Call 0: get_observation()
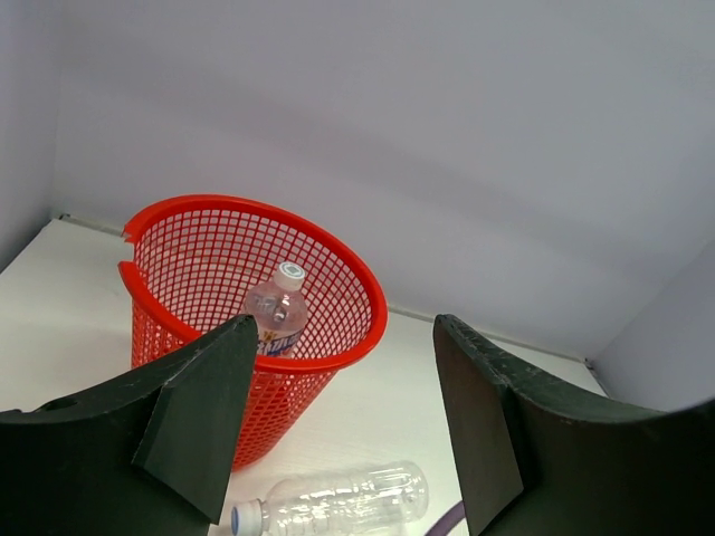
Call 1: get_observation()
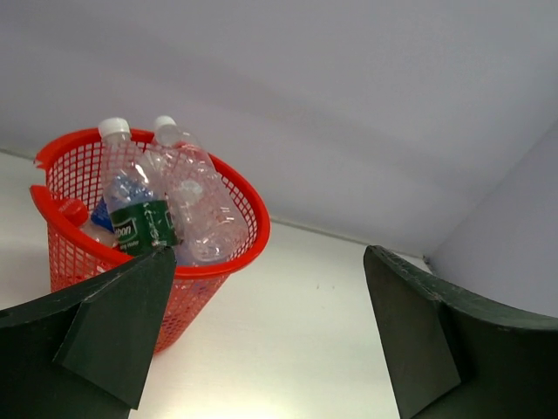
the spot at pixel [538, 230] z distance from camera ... 84.0cm
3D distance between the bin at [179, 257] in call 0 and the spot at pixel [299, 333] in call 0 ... 15.2cm
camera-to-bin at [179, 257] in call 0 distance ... 46.3cm
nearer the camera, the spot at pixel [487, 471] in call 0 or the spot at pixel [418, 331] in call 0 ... the spot at pixel [487, 471] in call 0
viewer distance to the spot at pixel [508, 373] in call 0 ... 9.1cm
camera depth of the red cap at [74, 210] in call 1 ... 30.5cm
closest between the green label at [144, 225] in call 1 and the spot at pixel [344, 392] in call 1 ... the green label at [144, 225] in call 1
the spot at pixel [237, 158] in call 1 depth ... 74.6cm
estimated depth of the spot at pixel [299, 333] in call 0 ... 47.6cm
